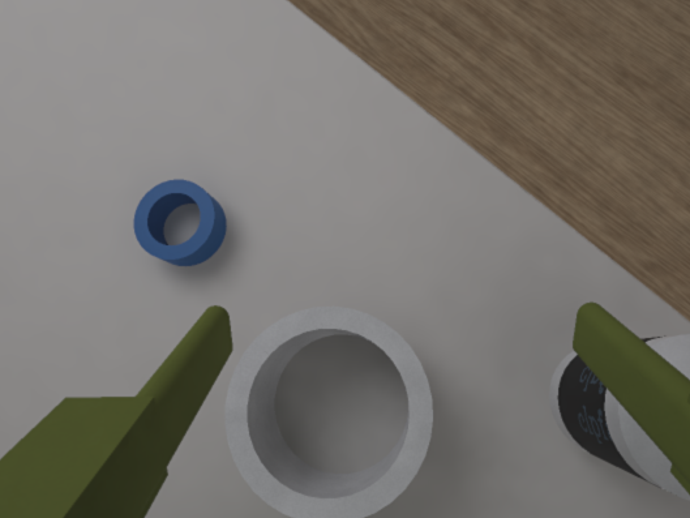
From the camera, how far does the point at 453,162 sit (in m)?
0.285

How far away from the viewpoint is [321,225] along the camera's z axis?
287 millimetres

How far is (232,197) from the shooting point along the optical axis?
298 mm

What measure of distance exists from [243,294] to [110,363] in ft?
0.292

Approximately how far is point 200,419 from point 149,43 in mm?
250

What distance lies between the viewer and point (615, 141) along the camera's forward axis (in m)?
1.229

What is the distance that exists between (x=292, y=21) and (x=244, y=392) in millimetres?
242

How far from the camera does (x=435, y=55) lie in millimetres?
1349

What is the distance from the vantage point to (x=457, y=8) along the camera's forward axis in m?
1.373

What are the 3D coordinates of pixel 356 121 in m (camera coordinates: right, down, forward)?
(0.008, -0.086, 0.299)

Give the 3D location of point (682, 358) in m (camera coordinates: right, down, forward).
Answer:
(0.119, 0.035, 0.160)

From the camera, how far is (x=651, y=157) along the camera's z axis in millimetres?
1208

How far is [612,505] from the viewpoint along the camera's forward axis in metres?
0.234

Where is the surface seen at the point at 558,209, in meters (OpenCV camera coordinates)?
(0.559, -0.129, 1.209)

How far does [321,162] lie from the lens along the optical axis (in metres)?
0.296
